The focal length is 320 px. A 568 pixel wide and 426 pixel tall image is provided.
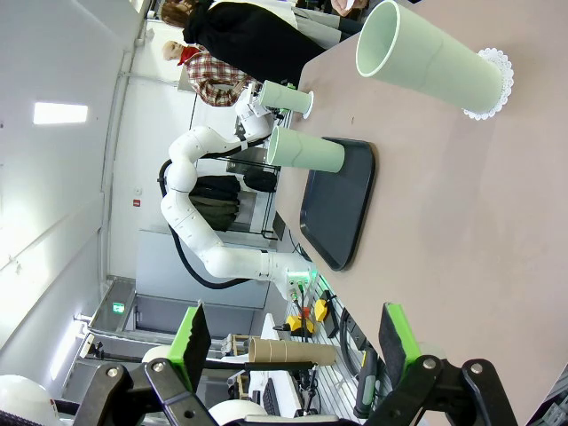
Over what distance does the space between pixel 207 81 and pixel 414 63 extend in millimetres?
2291

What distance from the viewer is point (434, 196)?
402mm

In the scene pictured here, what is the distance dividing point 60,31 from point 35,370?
317.6 centimetres

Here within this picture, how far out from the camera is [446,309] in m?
0.347

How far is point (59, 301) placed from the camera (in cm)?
290.4

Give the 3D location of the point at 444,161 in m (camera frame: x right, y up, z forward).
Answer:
(0.210, 0.084, 0.387)

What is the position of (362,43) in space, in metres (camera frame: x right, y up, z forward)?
(0.085, 0.200, 0.311)

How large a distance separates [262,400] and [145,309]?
4.336 meters

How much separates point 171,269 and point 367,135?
13.759 feet

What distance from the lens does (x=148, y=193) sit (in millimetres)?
4337

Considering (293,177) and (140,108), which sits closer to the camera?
(293,177)

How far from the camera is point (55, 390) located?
252.7 centimetres

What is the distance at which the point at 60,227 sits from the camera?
2819 millimetres

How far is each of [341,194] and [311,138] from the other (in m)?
0.137

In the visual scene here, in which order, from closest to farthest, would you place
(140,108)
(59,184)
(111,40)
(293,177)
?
(293,177) < (59,184) < (111,40) < (140,108)

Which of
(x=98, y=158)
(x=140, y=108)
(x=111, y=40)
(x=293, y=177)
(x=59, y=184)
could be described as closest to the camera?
(x=293, y=177)

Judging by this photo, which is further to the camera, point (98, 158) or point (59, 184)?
point (98, 158)

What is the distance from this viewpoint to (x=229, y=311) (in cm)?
521.6

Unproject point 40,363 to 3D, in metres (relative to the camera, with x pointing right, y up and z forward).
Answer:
(-2.462, -1.391, 2.325)

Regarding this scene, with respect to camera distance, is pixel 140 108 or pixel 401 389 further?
pixel 140 108

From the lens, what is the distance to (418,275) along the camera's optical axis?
411mm

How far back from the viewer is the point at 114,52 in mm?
3217

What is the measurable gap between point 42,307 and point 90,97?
232.8cm
